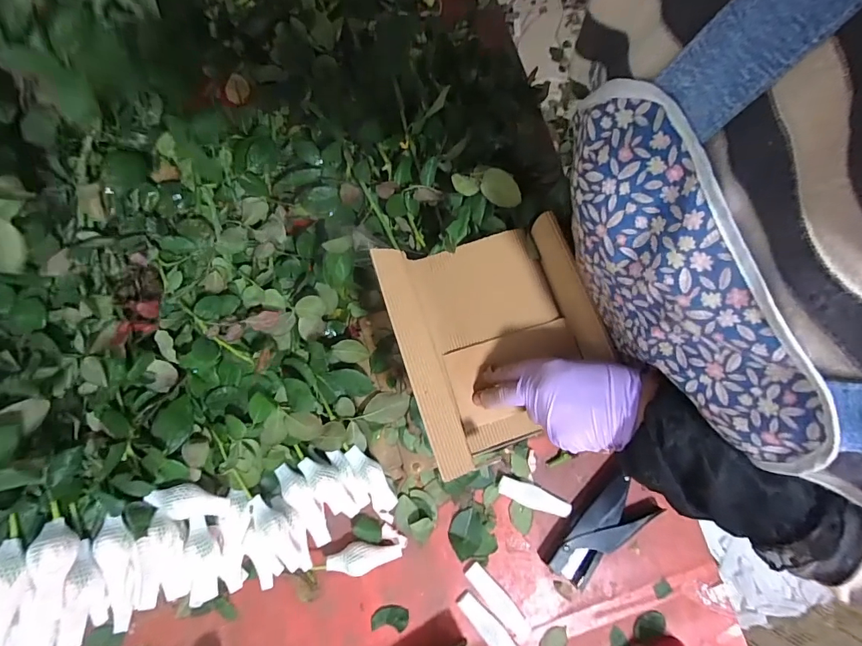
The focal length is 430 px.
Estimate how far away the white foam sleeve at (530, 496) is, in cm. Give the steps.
Edges: (499, 482), (570, 513)
Real size ≈ 9.5 cm
Size in pixels = √((570 − 499)² + (513 − 482)²) = 77 px
Depth = focal length × real size / size in pixels = 430 × 9.5 / 77 = 53.1 cm
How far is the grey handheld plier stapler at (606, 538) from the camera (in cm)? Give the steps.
Edges: (630, 481), (550, 570)
Real size ≈ 14.1 cm
Size in pixels = √((630 − 550)² + (570 − 481)²) = 120 px
Depth = focal length × real size / size in pixels = 430 × 14.1 / 120 = 50.5 cm
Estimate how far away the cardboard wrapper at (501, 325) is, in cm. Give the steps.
Edges: (375, 248), (452, 480)
Real size ≈ 23.8 cm
Size in pixels = √((452 − 375)² + (480 − 248)²) = 244 px
Depth = focal length × real size / size in pixels = 430 × 23.8 / 244 = 41.9 cm
